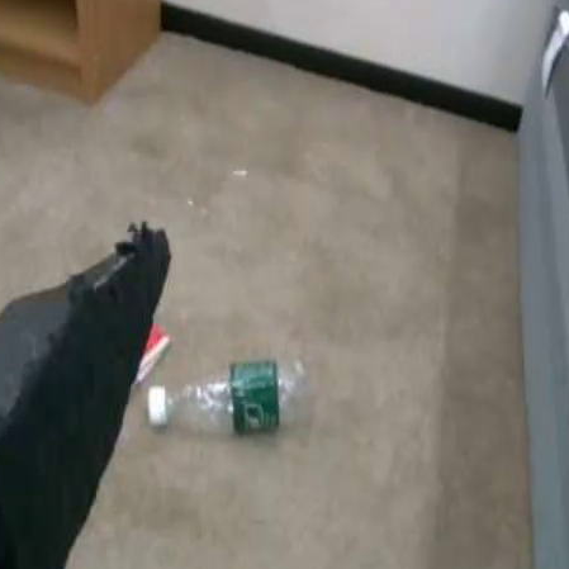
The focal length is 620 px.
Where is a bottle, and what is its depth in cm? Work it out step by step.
Location: (262, 396)
Edge pixels: (149, 405), (308, 394)
Span in pixels = √((308 − 149)² + (405 − 394)²) = 159 px
True span ≈ 19.6 cm
Depth = focal length × true span / span in pixels = 620 × 19.6 / 159 = 76.4 cm
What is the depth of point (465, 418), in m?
0.823
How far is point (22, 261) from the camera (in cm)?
84.5
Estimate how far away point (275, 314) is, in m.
0.878
